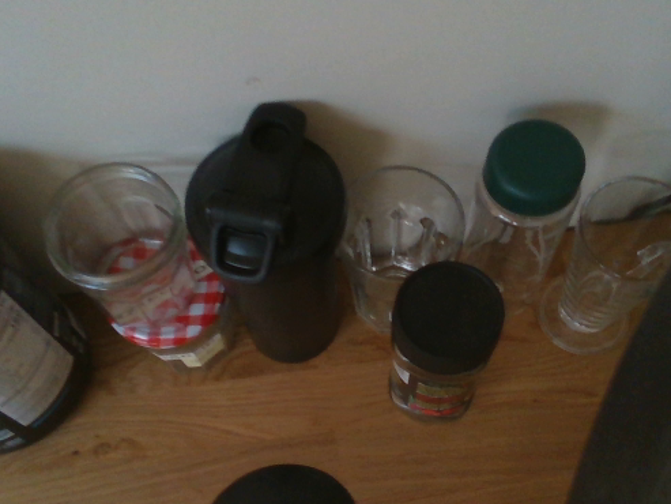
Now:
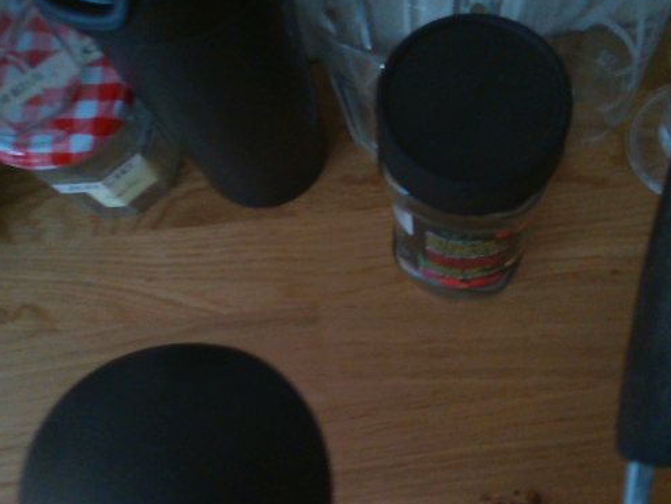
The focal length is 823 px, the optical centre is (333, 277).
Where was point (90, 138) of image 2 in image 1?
[199, 327]
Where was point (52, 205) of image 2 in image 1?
[143, 366]
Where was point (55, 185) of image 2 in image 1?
[160, 355]
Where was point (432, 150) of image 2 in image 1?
[427, 340]
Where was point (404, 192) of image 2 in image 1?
[406, 360]
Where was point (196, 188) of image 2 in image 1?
[247, 351]
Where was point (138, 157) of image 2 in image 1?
[218, 334]
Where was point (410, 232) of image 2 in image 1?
[406, 382]
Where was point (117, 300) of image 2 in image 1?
[192, 432]
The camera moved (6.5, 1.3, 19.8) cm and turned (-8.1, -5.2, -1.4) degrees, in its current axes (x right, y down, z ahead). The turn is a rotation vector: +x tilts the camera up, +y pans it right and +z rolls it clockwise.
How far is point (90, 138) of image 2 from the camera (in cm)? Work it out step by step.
In image 1: (199, 327)
Lens distortion: small
With the camera's turn undone = (199, 327) rotated by (8.1, 5.2, 1.4) degrees = (275, 208)
Shift in x = 275 − 90 = 185 px
Pixels from centre = 275 − 333 = -58 px
Depth = (focal length × move right − pixels from centre × move ahead) / shift = (823 × 6.5 − (-58) × 19.8) / 185 = (5349.5 − (-1148.4)) / 185 = 6497.9 / 185 = 35.1 cm
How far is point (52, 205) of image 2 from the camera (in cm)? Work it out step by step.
In image 1: (143, 366)
Lens distortion: small
With the camera's turn undone = (143, 366) rotated by (8.1, 5.2, 1.4) degrees = (220, 245)
Shift in x = 220 − 52 = 168 px
Pixels from centre = 220 − 333 = -113 px
Depth = (focal length × move right − pixels from centre × move ahead) / shift = (823 × 6.5 − (-113) × 19.8) / 168 = (5349.5 − (-2237.4)) / 168 = 7586.9 / 168 = 45.2 cm
